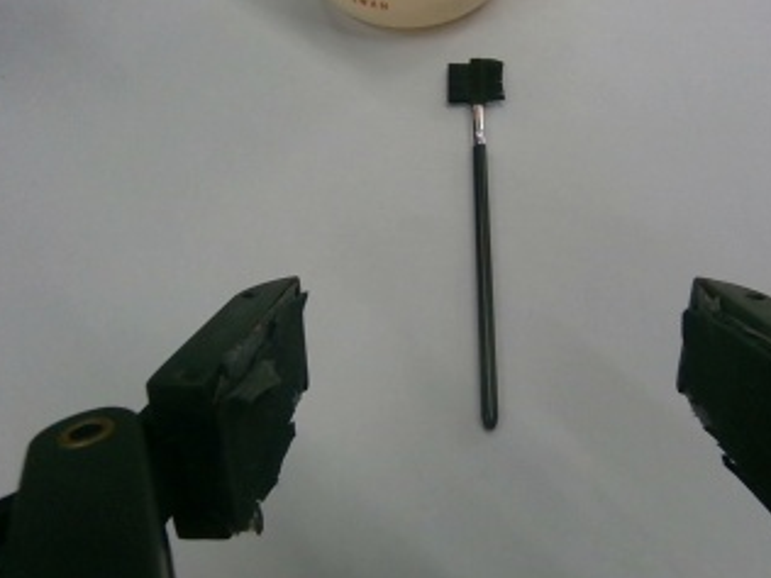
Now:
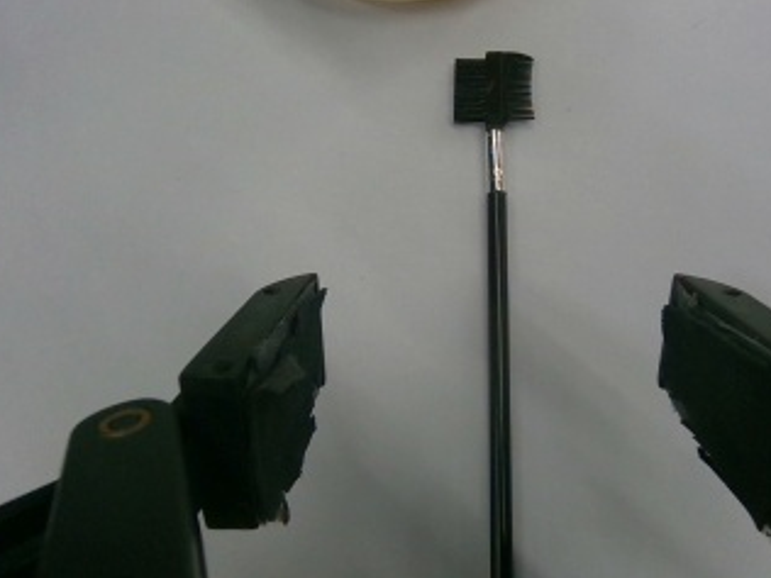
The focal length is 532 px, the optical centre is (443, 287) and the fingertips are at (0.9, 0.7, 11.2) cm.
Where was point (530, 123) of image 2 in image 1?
[502, 103]
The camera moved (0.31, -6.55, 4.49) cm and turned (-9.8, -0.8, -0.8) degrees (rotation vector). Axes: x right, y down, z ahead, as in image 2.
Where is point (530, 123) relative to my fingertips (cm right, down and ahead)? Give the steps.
Same point in image 1: (502, 103)
Lens distortion: small
With the camera's turn undone = (502, 103) rotated by (9.8, 0.8, 0.8) degrees = (518, -6)
Shift in y = -6 - 123 = -129 px
Pixels from centre = -6 - 287 = -293 px
Depth = (focal length * move down - pixels from centre * move ahead) / shift = (532 * (-6.55) - (-293) * 4.49) / (-129) = (-3484.6 - (-1315.57)) / (-129) = -2169.03 / (-129) = 16.8 cm
Right of the camera = (x - centre x) * depth / focal length = (530 - 443) * 16.8 / 532 = 2.7 cm
Down from the camera = (y - centre y) * depth / focal length = (123 - 287) * 16.8 / 532 = -5.2 cm
From the fingertips = (right, down, depth) - fingertips = (2.7, -5.2, 16.8) - (0.9, 0.7, 11.2) = (1.8, -5.9, 5.6) cm
Is that point where the fingertips would close? no
